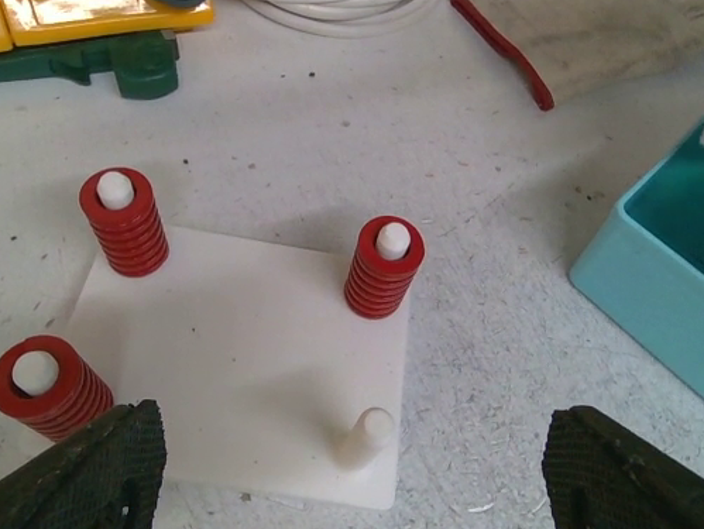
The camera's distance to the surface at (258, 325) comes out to 27 cm.
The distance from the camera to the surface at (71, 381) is 19 cm.
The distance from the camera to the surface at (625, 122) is 40 cm.
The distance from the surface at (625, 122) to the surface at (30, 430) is 42 cm.
